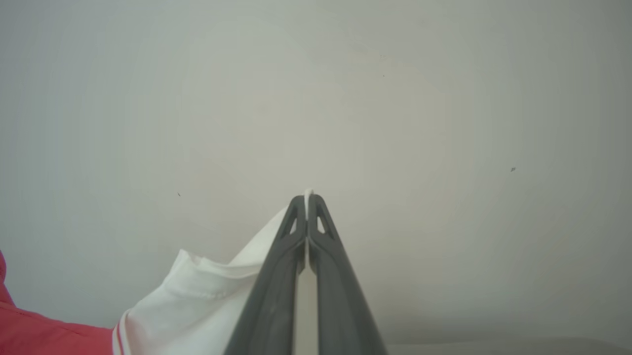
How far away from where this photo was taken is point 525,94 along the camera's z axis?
32.1 cm

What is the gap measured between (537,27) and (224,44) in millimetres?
445

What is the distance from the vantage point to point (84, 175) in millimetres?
524

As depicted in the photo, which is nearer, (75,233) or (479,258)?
(479,258)

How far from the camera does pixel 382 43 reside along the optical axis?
338 mm

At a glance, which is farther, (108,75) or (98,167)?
(98,167)

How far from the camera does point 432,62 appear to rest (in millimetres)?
333

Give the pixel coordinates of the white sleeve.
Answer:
(197,296)

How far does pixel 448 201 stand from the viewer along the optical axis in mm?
387

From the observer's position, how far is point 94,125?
47.4 centimetres

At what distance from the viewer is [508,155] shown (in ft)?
1.144

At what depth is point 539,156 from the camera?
13.37 inches

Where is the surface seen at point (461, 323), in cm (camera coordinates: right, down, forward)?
(27.4, 24.3, 44.7)

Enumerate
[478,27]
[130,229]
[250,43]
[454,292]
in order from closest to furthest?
[478,27] → [250,43] → [454,292] → [130,229]

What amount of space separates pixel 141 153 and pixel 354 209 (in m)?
0.440

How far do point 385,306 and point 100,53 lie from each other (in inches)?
28.46

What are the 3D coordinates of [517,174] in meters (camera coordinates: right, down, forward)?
(0.301, -0.032, 0.354)

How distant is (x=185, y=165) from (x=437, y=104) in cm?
45.4
